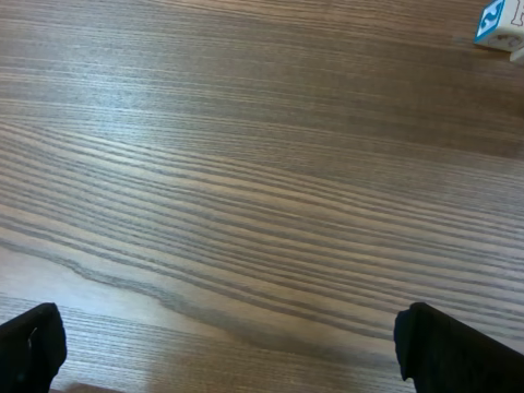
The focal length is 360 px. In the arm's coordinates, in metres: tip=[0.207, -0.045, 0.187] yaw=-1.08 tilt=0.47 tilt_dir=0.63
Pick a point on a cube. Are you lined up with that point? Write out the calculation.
Cube: pixel (512, 21)
Going straight down, the gripper lands at: (250, 240)
Error right in the picture ≈ 0.186 m
Error up in the picture ≈ 0.163 m
Picture right, in the arm's axes = (cos(yaw), sin(yaw)) = (cos(-1.08), sin(-1.08)) = (0.471, -0.882)
Picture up, in the arm's axes = (-sin(yaw), cos(yaw)) = (0.882, 0.471)
Move = error right × picture right + error up × picture up = 0.186 × (0.471, -0.882) + 0.163 × (0.882, 0.471) = (0.231, -0.087) m
Target = tip + move = (0.207, -0.045) + (0.231, -0.087) = (0.438, -0.132) m
Length of the move = √(0.231² + (-0.087)²) = 0.247 m
Lined up (within 0.02 m)? 0.247 ≥ 0.02, so no
